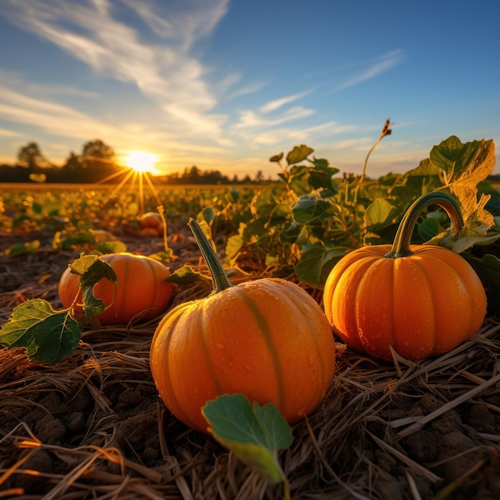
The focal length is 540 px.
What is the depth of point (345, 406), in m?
0.709
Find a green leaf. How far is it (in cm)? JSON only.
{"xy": [250, 432], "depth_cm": 55.0}
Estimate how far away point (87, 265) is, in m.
0.923
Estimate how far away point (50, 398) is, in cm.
77.0
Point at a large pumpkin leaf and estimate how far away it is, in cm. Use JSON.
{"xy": [466, 173], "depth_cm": 88.5}
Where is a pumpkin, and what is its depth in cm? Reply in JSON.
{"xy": [243, 347], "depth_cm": 64.3}
